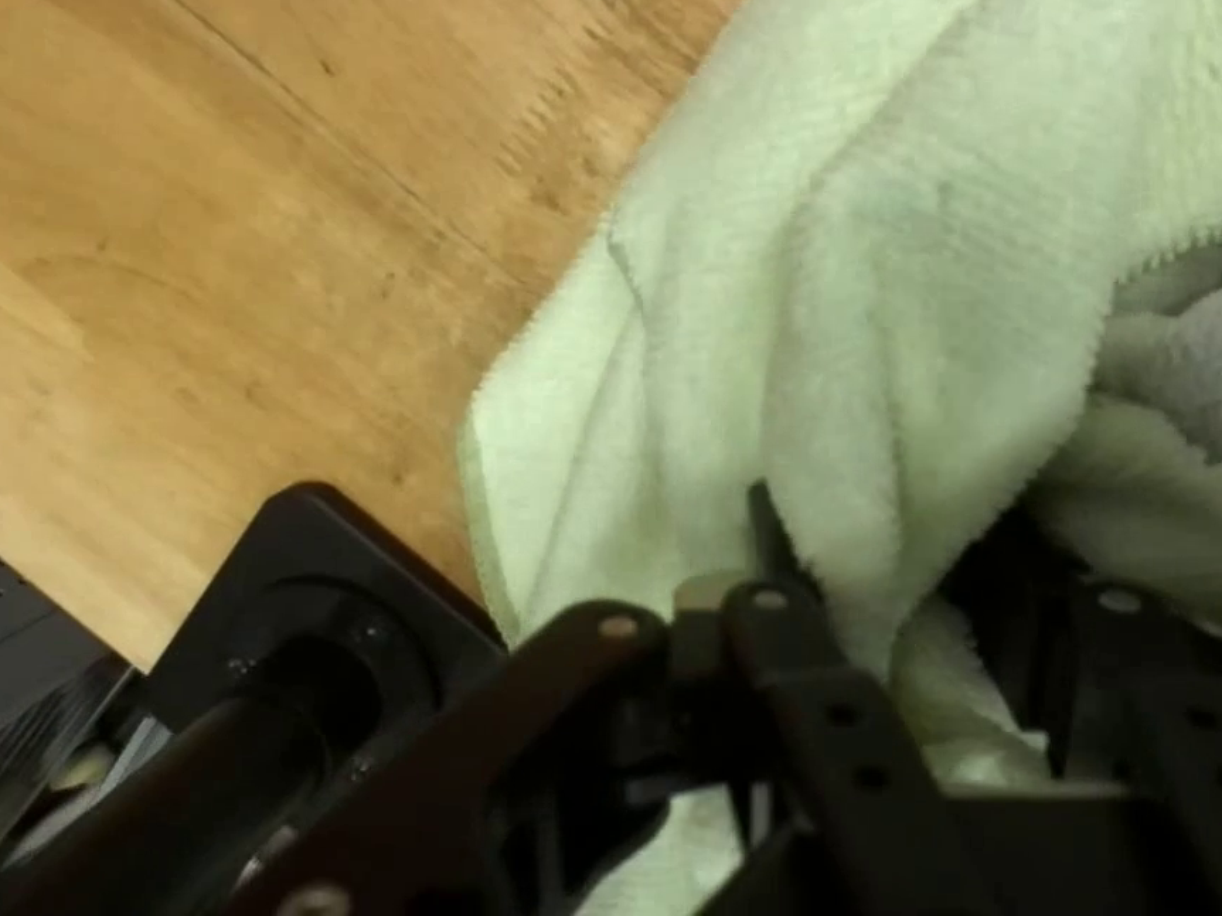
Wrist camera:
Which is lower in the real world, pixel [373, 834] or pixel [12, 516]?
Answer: Pixel [12, 516].
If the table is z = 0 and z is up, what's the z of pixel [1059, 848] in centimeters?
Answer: 13.5 cm.
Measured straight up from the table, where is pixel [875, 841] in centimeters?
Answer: 14.4 cm.
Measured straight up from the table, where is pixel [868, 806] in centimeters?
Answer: 14.1 cm.
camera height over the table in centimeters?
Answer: 21.1 cm.
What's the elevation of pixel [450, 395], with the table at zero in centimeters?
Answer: 0.0 cm.
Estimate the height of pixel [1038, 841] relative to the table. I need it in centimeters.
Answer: 13.5 cm.
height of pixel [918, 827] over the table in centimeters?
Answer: 14.2 cm.
